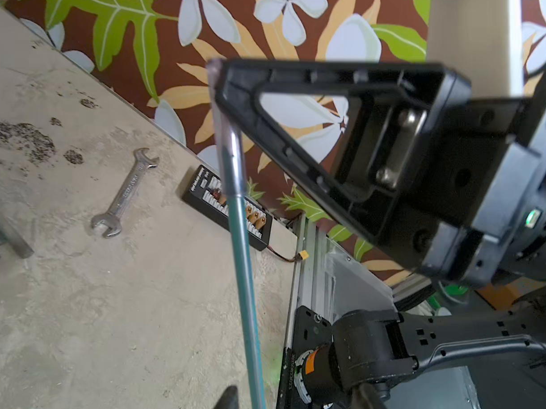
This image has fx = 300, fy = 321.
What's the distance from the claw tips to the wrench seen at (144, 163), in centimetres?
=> 39.9
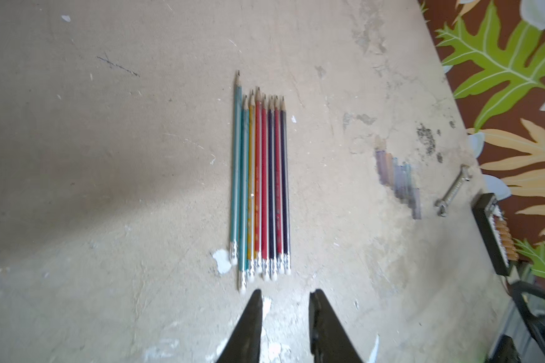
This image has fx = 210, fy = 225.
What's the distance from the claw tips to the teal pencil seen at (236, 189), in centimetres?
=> 13.2
